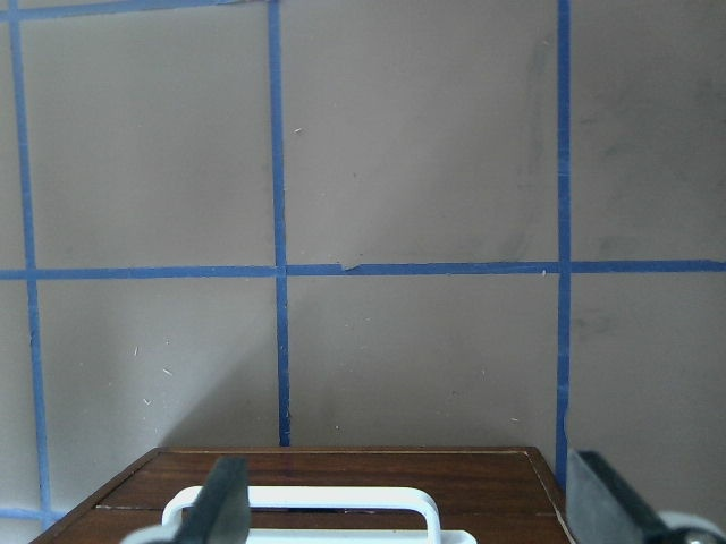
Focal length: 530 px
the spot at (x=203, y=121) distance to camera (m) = 0.47
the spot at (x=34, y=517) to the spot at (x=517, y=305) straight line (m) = 0.51
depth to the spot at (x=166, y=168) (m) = 0.47
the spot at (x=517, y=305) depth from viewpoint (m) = 0.45
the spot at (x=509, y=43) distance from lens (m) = 0.43
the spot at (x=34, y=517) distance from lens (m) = 0.51
